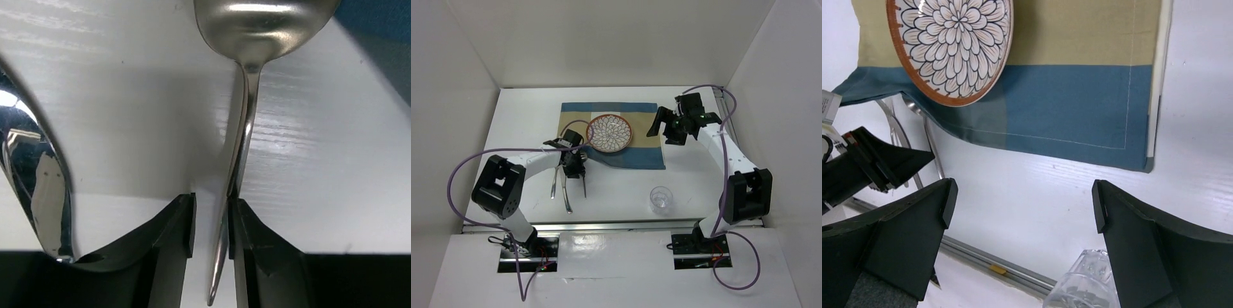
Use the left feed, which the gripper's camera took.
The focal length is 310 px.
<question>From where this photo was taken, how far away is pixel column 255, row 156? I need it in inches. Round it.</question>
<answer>~6 in</answer>
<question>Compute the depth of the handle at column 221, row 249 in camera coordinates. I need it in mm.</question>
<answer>~173 mm</answer>
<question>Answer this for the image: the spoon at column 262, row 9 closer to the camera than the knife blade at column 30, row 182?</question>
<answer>yes</answer>
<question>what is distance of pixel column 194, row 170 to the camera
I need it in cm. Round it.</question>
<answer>~14 cm</answer>
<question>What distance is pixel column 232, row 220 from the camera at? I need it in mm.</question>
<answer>~134 mm</answer>
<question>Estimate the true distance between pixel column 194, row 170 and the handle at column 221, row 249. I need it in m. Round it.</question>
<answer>~0.06 m</answer>
